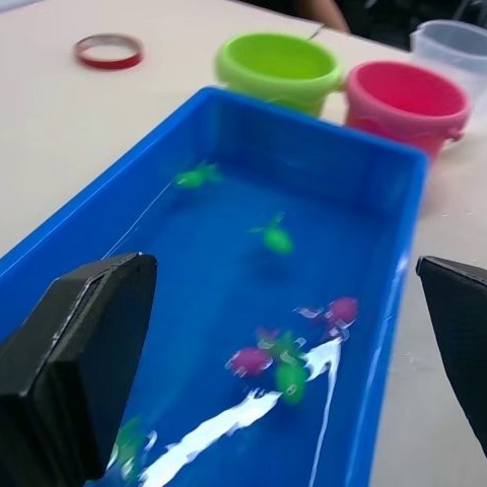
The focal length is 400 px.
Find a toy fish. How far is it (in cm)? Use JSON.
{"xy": [252, 360], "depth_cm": 23.4}
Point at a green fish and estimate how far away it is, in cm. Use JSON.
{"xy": [276, 238], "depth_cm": 30.2}
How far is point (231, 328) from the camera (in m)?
0.250
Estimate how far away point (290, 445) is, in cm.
20.5
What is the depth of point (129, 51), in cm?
55.2
